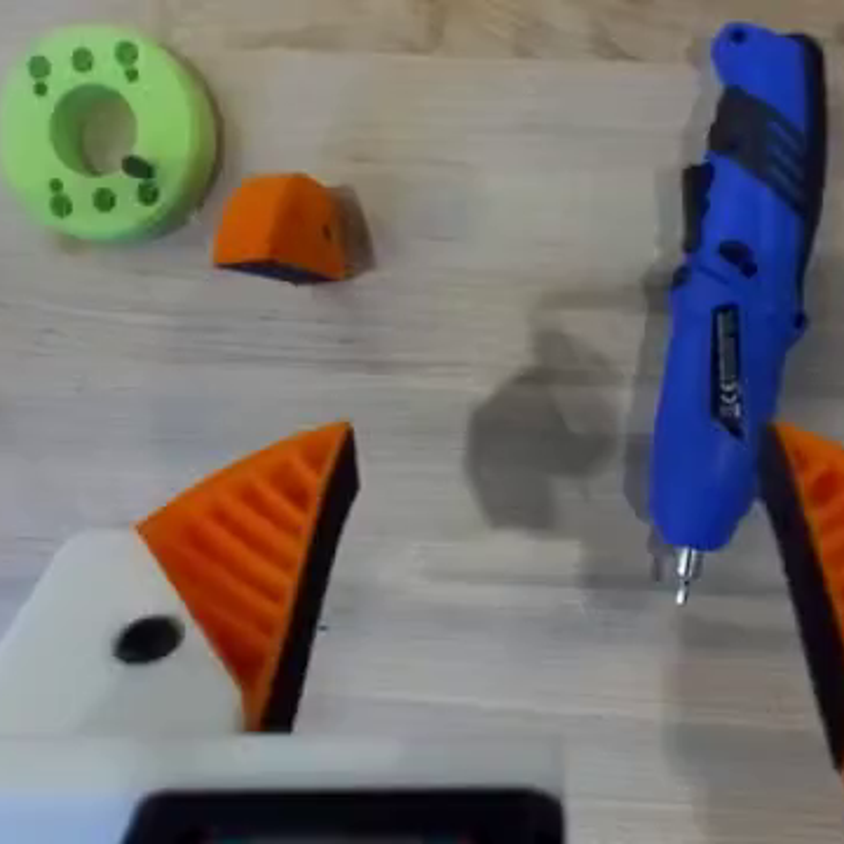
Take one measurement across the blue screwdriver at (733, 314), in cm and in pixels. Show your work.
True span ≈ 5.3 cm
Opposite edges: (672, 308), (805, 323)
Span in the image = √((805 − 672)² + (323 − 308)²) = 134 px
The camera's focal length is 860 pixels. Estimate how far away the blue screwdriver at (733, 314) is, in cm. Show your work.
Distance = focal length × true span ÷ span in the image = 860 × 5.3 ÷ 134 = 34.0 cm
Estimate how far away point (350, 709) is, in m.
0.39
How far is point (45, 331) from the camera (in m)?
0.38
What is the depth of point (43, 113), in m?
0.35
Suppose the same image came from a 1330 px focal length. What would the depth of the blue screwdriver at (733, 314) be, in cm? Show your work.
Distance = focal length × true span ÷ span in the image = 1330 × 5.3 ÷ 134 = 52.6 cm
